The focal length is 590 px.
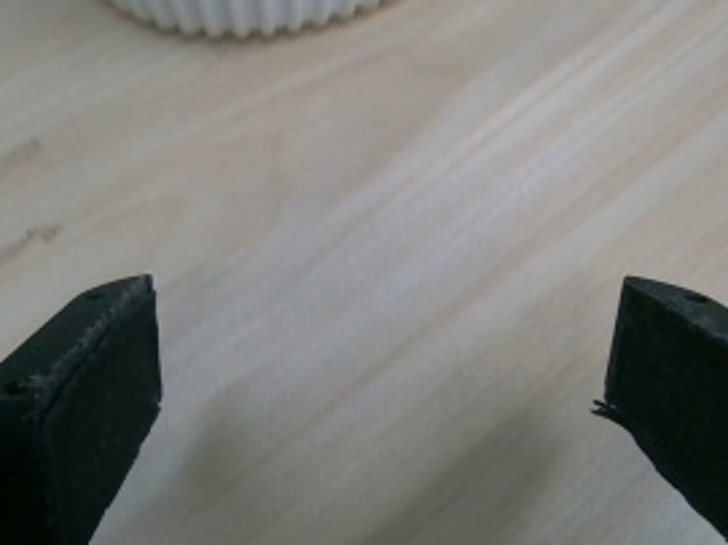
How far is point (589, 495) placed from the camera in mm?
116

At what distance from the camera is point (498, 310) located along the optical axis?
5.22 inches

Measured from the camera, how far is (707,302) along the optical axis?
87 mm

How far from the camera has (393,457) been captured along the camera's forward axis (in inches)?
4.67

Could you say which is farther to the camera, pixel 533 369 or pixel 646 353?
pixel 533 369

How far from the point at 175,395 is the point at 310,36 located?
10.9cm

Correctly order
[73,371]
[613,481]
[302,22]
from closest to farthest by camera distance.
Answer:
[73,371], [613,481], [302,22]

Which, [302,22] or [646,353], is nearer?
[646,353]

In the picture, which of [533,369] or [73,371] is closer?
[73,371]

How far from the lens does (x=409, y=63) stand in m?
0.166

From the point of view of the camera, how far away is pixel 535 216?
0.470 feet

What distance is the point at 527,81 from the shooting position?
0.162 metres

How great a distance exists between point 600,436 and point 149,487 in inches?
3.62

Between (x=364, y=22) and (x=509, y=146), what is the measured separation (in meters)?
0.059

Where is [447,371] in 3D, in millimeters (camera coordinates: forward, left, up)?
(126, -18, -21)

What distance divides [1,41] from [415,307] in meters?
0.147

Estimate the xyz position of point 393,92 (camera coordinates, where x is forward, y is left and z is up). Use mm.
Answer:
(160, -8, 49)

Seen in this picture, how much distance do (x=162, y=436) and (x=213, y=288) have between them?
3.5 centimetres

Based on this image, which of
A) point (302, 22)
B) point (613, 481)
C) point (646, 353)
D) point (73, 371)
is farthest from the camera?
point (302, 22)

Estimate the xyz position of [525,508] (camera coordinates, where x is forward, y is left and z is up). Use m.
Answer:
(0.115, -0.031, -0.046)

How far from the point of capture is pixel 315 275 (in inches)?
5.35

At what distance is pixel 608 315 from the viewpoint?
133 millimetres

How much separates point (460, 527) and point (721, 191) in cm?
10.3
